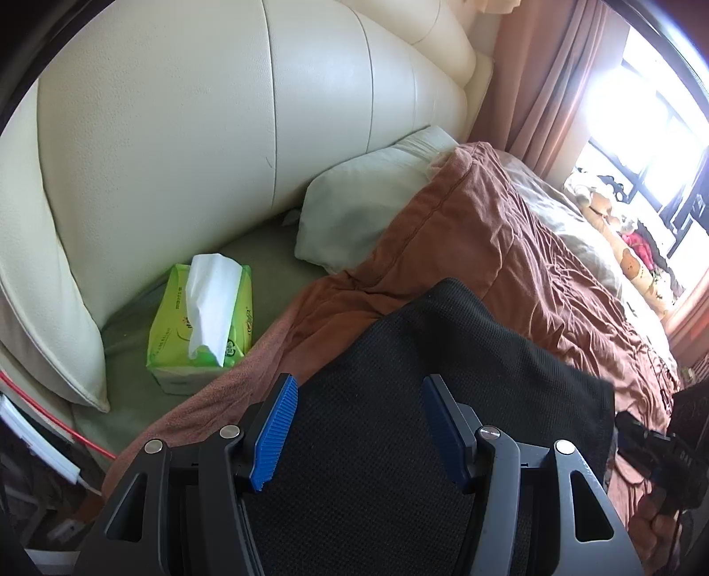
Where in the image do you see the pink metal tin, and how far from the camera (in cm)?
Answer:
No pink metal tin in this image
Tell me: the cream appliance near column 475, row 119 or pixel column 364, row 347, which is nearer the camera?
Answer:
No cream appliance in this image
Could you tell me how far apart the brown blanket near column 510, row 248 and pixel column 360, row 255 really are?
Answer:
20.3 cm
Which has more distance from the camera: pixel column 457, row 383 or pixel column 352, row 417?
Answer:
Pixel column 457, row 383
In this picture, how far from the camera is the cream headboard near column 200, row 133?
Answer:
17.0 cm
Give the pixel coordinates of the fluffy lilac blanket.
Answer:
Not in this picture
